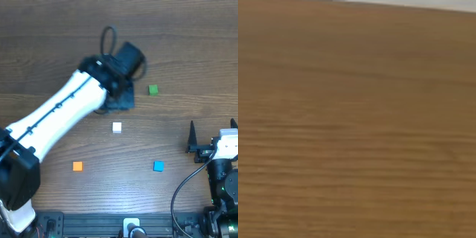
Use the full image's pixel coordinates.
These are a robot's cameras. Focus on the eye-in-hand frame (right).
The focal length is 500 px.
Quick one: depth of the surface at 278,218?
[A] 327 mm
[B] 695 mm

A

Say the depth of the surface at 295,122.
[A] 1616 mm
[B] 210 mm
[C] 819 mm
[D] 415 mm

D

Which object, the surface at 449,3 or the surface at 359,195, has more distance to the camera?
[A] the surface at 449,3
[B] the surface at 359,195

A

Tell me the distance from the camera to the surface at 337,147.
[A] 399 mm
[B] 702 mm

A

